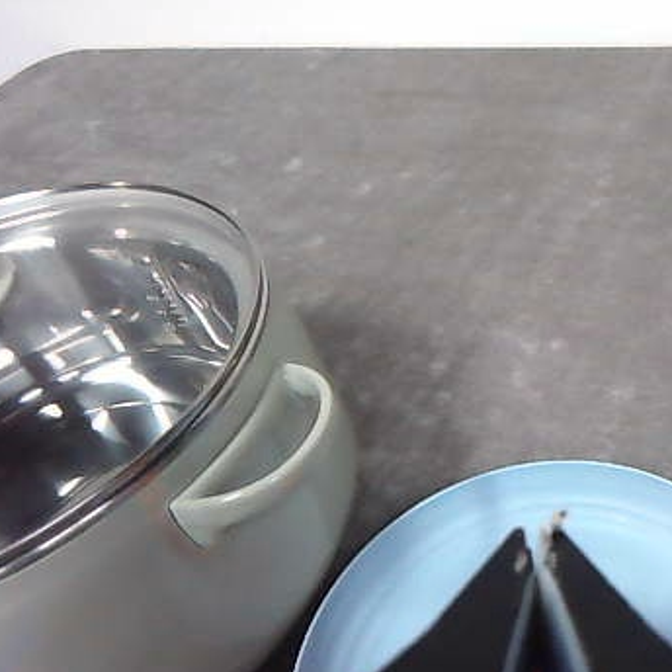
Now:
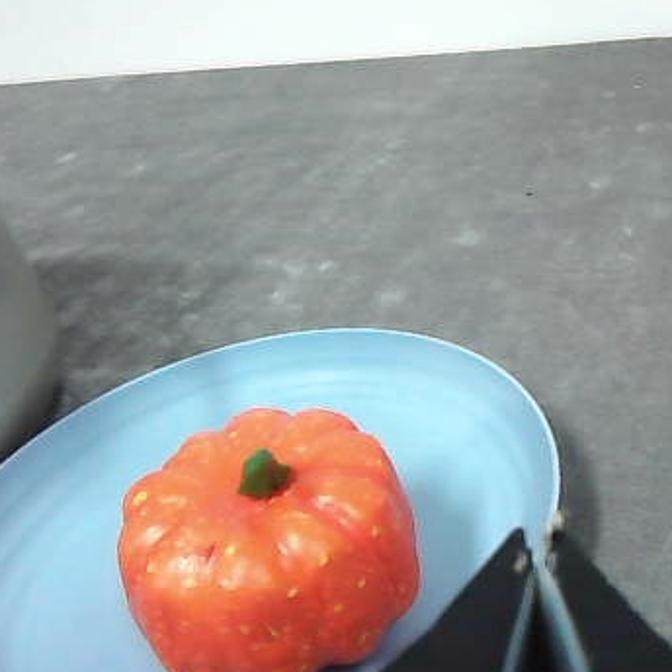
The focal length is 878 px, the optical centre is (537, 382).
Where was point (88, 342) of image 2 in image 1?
[360, 415]
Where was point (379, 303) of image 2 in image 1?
[612, 399]
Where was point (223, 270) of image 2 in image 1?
[464, 338]
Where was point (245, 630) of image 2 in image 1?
out of view
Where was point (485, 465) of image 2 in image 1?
out of view
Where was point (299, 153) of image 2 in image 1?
[513, 184]
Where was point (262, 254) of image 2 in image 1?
[497, 322]
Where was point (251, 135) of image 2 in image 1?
[463, 153]
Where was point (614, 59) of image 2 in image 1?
out of view
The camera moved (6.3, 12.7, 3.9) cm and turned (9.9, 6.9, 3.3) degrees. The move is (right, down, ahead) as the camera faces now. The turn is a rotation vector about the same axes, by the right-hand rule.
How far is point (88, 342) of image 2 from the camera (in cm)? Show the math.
In image 1: (360, 415)
Lens distortion: small
Corrected for the turn = (360, 415) rotated by (-9.9, -6.9, -3.3) degrees = (248, 587)
Shift in y = 587 − 342 = 245 px
Pixels from centre = 587 − 382 = 205 px
Depth = (focal length × move down − pixels from centre × move ahead) / shift = (878 × 12.7 − 205 × 3.9) / 245 = (11150.6 − 799.5) / 245 = 10351.1 / 245 = 42.2 cm
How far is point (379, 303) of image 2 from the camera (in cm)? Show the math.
In image 1: (612, 399)
Lens distortion: small
Corrected for the turn = (612, 399) rotated by (-9.9, -6.9, -3.3) degrees = (512, 551)
Shift in y = 551 − 303 = 248 px
Pixels from centre = 551 − 382 = 169 px
Depth = (focal length × move down − pixels from centre × move ahead) / shift = (878 × 12.7 − 169 × 3.9) / 248 = (11150.6 − 659.1) / 248 = 10491.5 / 248 = 42.3 cm
